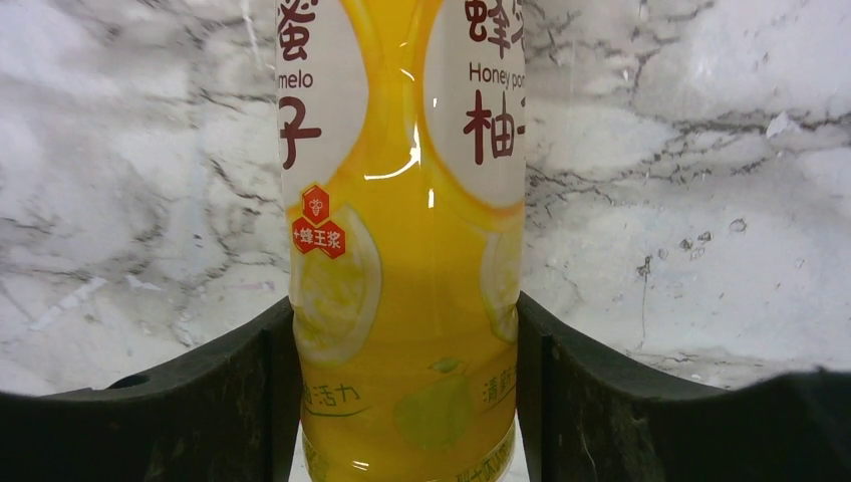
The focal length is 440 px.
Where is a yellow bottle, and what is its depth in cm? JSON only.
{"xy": [399, 69], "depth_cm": 9.0}
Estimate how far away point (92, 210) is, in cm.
19.8
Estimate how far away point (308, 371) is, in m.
0.110
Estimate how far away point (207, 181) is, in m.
0.186
